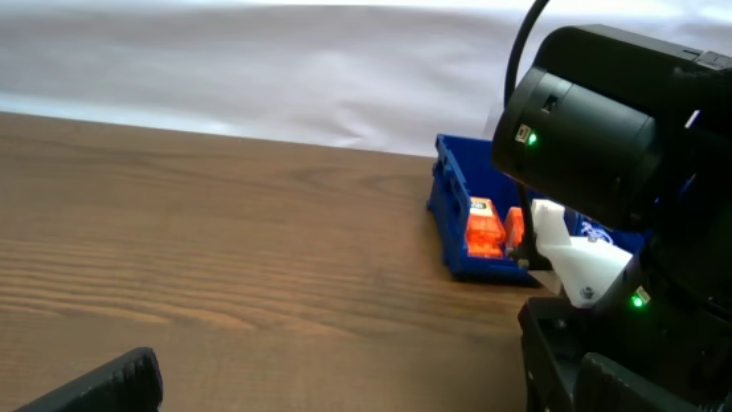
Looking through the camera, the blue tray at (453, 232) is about 41 centimeters away.
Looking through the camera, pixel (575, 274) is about 23 centimeters away.
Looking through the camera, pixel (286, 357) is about 30 centimeters away.
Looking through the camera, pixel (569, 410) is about 18 centimeters away.
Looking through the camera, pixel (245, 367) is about 29 centimeters away.
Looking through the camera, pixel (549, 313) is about 21 centimeters away.
